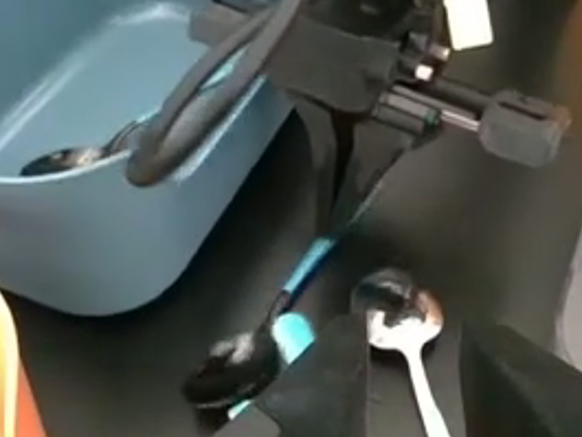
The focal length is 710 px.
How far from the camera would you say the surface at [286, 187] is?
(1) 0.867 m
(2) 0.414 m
2
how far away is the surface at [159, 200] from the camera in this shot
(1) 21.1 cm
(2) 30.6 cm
2
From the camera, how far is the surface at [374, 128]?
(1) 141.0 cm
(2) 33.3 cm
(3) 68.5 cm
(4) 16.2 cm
2
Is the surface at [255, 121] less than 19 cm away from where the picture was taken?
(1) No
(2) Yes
1
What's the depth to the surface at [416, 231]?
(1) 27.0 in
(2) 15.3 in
2
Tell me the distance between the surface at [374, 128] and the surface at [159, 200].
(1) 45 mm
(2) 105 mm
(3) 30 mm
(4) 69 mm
2
